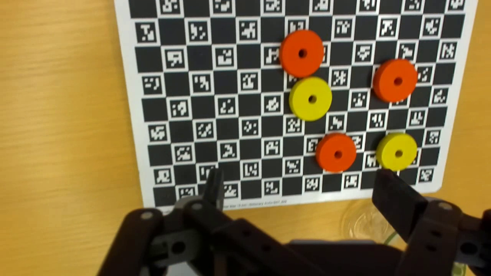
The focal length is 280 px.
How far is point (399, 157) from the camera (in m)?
0.266
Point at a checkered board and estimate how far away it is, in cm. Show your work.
Location: (213, 119)
Endpoints: (130, 105), (456, 105)
Size in the image = 456 − 130 = 326 px
Actual size ≈ 29.9 cm
Depth = focal length × actual size ÷ size in the image = 280 × 29.9 ÷ 326 = 25.7 cm
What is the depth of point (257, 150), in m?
0.258
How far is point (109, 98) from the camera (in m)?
0.242
